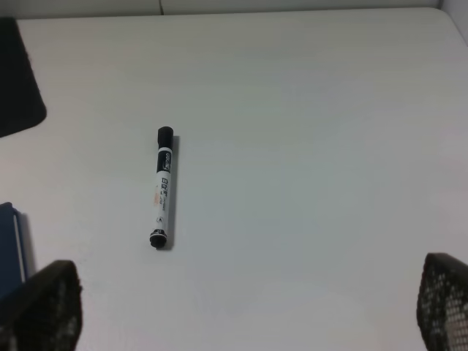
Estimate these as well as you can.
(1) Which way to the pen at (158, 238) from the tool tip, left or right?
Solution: left
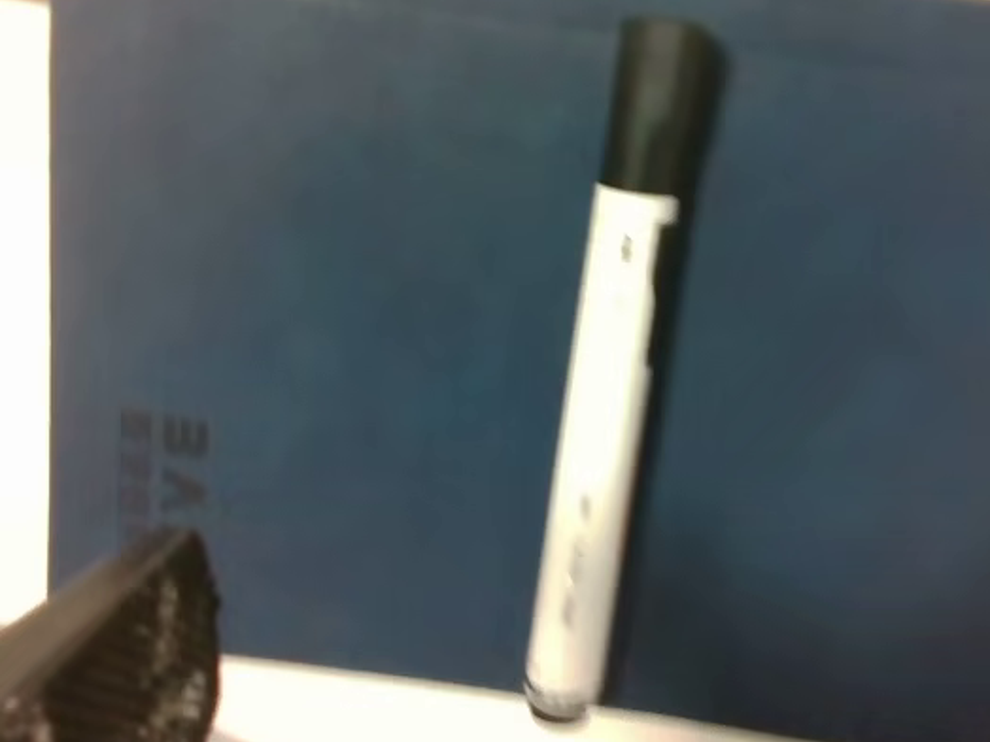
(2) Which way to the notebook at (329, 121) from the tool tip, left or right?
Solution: left
